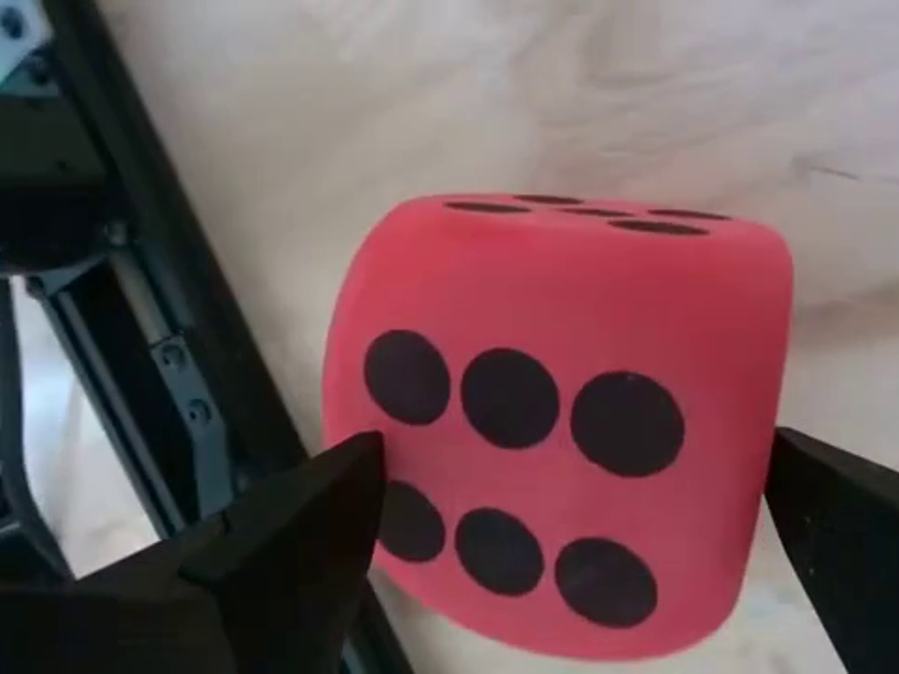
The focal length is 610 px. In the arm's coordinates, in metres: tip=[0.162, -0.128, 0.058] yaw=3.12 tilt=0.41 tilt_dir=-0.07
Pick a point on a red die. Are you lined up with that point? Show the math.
Red die: at (553, 422)
Where the gripper would land: (568, 449)
Gap right in the picture ≈ 0.001 m
Gap up in the picture ≈ 0.011 m
Picture right, in the arm's axes = (cos(yaw), sin(yaw)) = (cos(3.12), sin(3.12)) = (-1.000, 0.022)
Picture up, in the arm's axes = (-sin(yaw), cos(yaw)) = (-0.022, -1.000)
Move = gap right × picture right + gap up × picture up = 0.001 × (-1.000, 0.022) + 0.011 × (-0.022, -1.000) = (-0.001, -0.011) m
Goal = tip + move = (0.162, -0.128) + (-0.001, -0.011) = (0.161, -0.139) m
Distance to move = √((-0.001)² + (-0.011)²) = 0.011 m
Lined up (within 0.02 m)? 0.011 < 0.02, so yes
